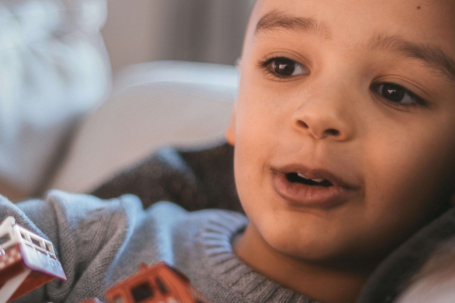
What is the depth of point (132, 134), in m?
0.73
